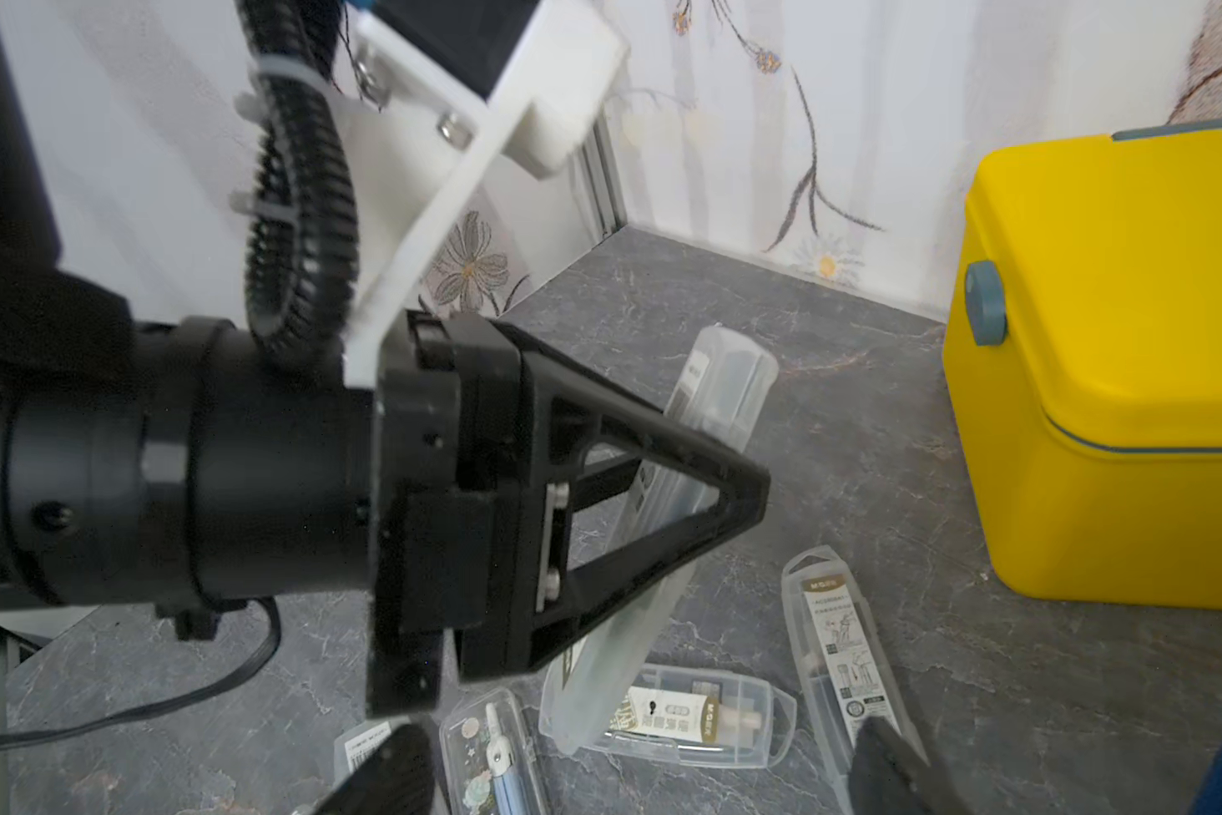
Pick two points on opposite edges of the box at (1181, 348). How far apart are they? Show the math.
Real size ≈ 24.5 cm
Opposite edges: (1181, 125), (1181, 605)
Size in pixels = 605 − 125 = 480 px
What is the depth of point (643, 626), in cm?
16.8
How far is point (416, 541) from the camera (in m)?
0.10
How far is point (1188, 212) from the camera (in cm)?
28.1
